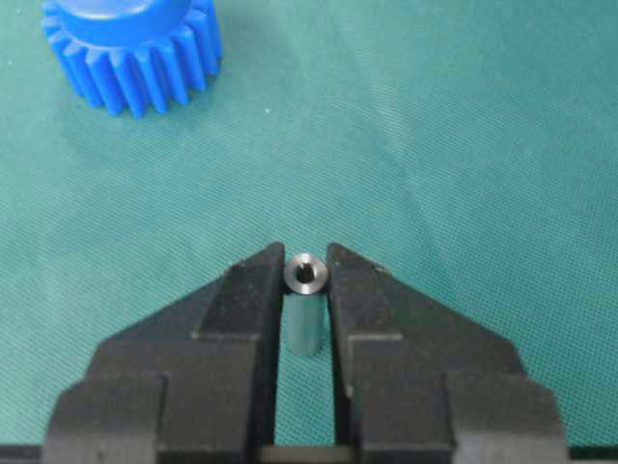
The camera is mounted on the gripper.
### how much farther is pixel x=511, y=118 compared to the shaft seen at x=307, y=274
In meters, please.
0.09

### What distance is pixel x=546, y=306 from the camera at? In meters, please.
0.20

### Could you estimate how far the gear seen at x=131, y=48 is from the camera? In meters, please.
0.22

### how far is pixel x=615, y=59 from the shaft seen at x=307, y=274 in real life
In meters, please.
0.18

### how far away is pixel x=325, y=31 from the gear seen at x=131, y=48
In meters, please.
0.08

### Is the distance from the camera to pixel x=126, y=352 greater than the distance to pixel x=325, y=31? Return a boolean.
False

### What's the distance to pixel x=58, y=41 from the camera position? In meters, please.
0.23

